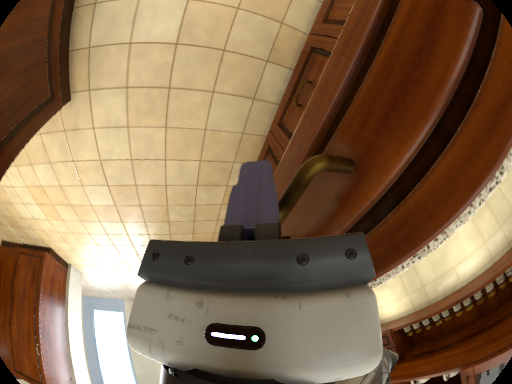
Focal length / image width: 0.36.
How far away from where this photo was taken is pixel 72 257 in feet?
4.155

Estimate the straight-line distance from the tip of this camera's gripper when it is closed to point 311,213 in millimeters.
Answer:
56

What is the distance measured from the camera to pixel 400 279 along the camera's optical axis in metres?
0.705

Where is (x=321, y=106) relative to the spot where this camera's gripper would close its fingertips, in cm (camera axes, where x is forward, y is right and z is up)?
(0.2, 5.1, 6.3)

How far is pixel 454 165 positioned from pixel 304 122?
12.7 cm

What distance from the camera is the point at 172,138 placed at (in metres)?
0.835

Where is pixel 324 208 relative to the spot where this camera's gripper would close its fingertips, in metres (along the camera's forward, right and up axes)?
(0.007, 0.051, -0.020)

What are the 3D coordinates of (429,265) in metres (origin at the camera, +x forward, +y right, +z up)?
(0.563, 0.857, -0.363)

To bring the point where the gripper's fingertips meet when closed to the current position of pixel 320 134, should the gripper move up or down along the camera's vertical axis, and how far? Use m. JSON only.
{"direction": "up", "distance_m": 0.042}

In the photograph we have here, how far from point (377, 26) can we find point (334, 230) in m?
0.164

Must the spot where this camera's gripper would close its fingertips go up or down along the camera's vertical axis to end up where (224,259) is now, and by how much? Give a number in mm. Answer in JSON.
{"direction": "down", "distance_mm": 32}

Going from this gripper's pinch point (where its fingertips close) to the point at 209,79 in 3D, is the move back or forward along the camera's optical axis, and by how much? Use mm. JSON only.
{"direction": "forward", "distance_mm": 547}

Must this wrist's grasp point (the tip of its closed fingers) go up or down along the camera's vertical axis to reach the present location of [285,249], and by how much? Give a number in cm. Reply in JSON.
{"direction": "down", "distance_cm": 2.8}

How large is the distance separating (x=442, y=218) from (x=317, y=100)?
0.128m

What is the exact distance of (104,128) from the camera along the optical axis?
2.108ft

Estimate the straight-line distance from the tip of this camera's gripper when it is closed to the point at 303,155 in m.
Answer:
0.056

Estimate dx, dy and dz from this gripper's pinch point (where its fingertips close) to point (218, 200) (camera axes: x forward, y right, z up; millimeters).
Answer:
(1166, -272, -68)

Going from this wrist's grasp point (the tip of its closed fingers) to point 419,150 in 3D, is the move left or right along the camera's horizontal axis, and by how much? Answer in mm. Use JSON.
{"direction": "right", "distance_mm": 89}

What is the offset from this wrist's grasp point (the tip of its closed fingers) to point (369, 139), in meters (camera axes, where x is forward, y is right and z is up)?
(-0.033, 0.069, 0.026)

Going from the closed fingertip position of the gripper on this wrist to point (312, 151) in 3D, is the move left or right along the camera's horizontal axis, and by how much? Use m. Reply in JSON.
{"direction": "right", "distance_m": 0.048}
